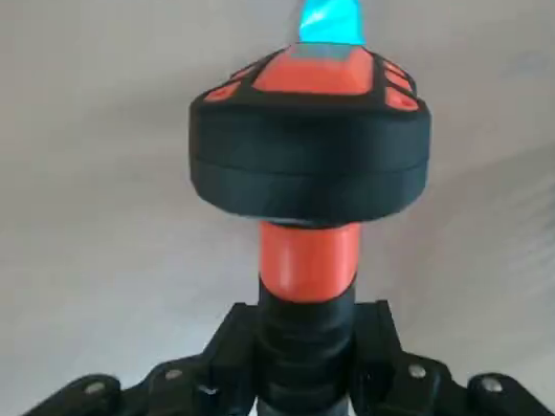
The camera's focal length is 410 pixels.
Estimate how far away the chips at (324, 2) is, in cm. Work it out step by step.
Actual size ≈ 3.1 cm
Edges: (304, 2), (359, 2)
Size in pixels = 359 - 304 = 55 px
Distance from the camera = focal length × actual size / size in pixels = 410 × 3.1 / 55 = 23.1 cm
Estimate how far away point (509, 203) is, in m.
0.36
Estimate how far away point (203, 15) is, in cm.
25.4
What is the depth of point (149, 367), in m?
0.35
